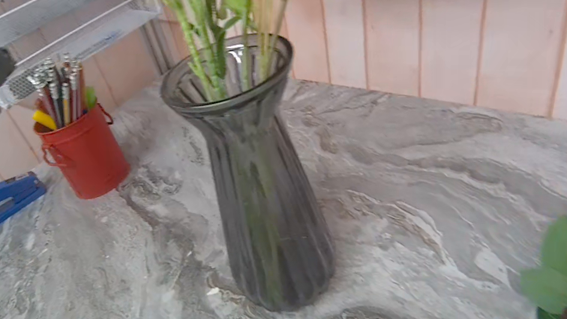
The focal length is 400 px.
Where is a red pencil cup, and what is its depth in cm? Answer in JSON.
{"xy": [80, 149], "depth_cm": 56.9}
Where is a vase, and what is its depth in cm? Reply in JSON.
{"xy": [280, 249], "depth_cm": 33.7}
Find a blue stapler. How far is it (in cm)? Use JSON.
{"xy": [8, 196], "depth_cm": 63.5}
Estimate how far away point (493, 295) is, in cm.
33.1
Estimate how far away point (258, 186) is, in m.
0.312
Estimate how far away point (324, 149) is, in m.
0.537
